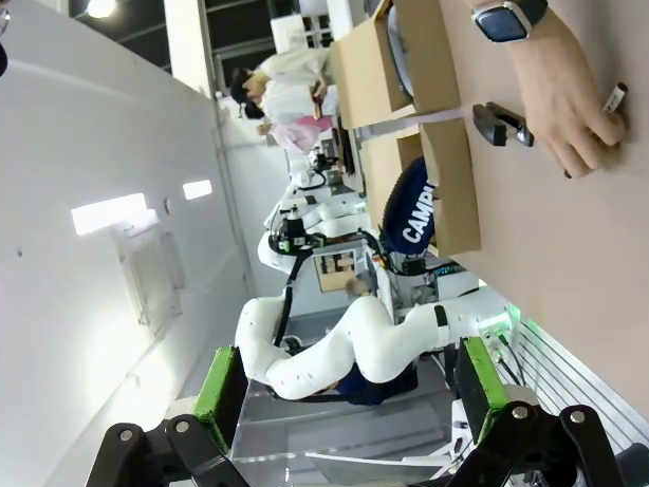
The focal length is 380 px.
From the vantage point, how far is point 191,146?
4.729m

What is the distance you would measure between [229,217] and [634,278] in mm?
6076

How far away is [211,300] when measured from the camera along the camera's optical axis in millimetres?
4448

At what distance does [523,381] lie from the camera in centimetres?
80.8

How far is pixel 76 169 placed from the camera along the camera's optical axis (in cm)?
215.4

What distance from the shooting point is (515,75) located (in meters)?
0.427

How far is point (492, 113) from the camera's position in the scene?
1.590 ft

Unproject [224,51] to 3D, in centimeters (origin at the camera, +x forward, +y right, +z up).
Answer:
(612.7, -176.3, 340.6)

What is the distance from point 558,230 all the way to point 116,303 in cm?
265.7

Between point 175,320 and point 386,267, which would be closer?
point 386,267

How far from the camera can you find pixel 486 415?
9.4 centimetres

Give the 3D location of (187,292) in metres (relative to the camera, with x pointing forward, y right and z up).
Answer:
(3.792, -1.406, -0.494)

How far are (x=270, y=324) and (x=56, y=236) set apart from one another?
5.285ft

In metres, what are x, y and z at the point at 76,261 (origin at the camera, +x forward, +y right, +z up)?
(2.023, -1.508, -0.101)

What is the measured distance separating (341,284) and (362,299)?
238.4cm

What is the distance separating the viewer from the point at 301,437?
3656mm

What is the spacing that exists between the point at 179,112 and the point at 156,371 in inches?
123.29

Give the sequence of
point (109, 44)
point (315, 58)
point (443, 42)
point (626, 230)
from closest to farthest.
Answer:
point (626, 230) → point (443, 42) → point (315, 58) → point (109, 44)

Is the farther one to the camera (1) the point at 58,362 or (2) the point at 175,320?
(2) the point at 175,320

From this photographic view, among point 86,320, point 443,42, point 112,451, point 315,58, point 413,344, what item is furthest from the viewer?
point 315,58

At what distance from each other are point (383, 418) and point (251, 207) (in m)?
4.107

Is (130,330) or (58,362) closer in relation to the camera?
(58,362)

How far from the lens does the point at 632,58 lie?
8.77 inches
